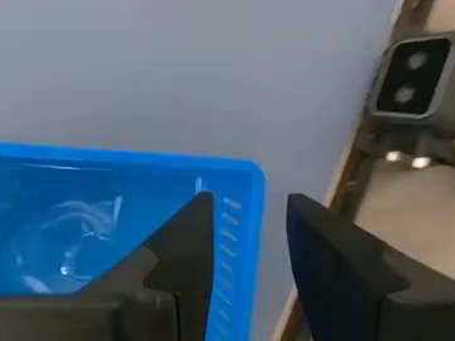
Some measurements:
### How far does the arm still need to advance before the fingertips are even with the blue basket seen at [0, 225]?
About 6.8 cm

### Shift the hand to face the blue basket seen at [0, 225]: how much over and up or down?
Left: 11.2 cm, down: 4.8 cm

